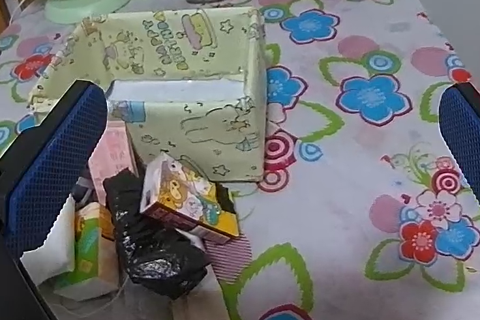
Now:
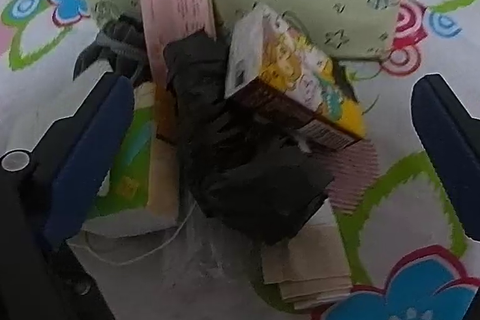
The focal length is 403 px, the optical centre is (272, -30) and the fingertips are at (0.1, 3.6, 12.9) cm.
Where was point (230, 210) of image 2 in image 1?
[147, 279]
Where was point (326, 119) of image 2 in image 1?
[206, 225]
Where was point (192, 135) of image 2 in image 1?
[123, 235]
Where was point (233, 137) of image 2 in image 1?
[147, 236]
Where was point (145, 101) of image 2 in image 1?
[93, 214]
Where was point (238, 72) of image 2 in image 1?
[147, 197]
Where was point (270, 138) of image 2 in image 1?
[169, 237]
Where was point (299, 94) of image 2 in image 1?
[185, 210]
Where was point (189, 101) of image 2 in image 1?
[119, 215]
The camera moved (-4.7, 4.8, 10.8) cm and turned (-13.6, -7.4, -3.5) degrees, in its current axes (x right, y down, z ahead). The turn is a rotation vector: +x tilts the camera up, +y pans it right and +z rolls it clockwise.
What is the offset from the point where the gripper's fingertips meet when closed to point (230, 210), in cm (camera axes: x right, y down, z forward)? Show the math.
In image 1: (147, 279)
Lens distortion: too large to triangulate
Estimated depth ≈ 13.4 cm
Right of the camera ≈ -1.6 cm
Down from the camera ≈ 9.2 cm
From the fingertips = (right, down, depth) - fingertips = (-1.6, 9.2, 13.4) - (0.1, 3.6, 12.9) = (-1.7, 5.6, 0.5) cm
If I closed now, would that point be between the fingertips? no
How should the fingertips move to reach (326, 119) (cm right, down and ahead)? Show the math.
In image 1: (206, 225)
Lens distortion: too large to triangulate
Estimated depth ≈ 17.4 cm
Right of the camera ≈ 2.5 cm
Down from the camera ≈ 6.8 cm
From the fingertips = (right, down, depth) - fingertips = (2.5, 6.8, 17.4) - (0.1, 3.6, 12.9) = (2.4, 3.2, 4.5) cm
If I closed now, would that point be between the fingertips? no
